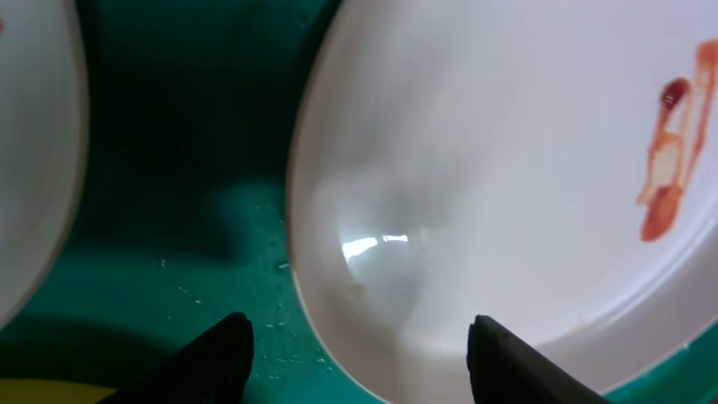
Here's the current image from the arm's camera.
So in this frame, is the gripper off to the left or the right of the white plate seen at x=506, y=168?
left
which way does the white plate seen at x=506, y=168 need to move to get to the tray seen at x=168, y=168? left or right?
left
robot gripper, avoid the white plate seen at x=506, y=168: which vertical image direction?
down
